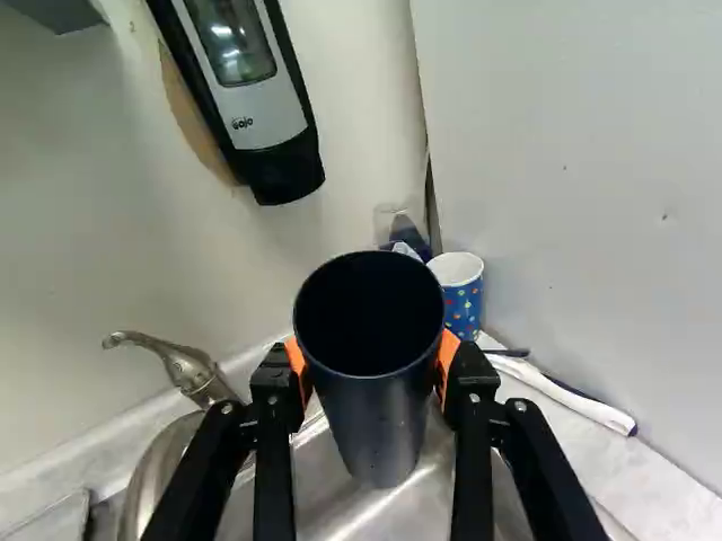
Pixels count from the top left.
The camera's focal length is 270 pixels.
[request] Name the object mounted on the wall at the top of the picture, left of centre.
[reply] A soap dispenser
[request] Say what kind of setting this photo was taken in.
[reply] At a sink in a corner
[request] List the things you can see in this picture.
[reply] A dark cup held by a gripper, a metal sink with a faucet, a wall-mounted soap dispenser, a blue patterned cup and a white-handled item are in view.
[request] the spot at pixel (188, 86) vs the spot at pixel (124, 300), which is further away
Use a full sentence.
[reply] Comparing how far the spot at pixel (188, 86) and the spot at pixel (124, 300) are from the camera, the farther is the spot at pixel (124, 300).
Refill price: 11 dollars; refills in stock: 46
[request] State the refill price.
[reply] The refill price is 11 dollars.
